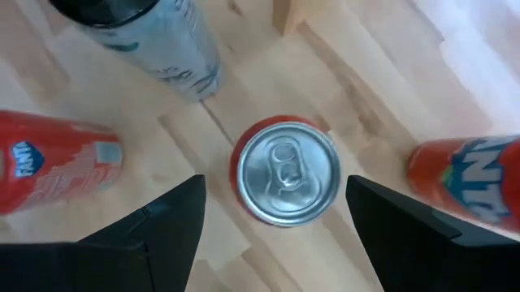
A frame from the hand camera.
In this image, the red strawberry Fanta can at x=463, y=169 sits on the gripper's right.
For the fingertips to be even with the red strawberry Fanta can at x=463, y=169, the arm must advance 2.7 inches.
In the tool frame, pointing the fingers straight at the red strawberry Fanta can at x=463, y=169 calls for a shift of 5.2 inches to the right and 1.0 inches down.
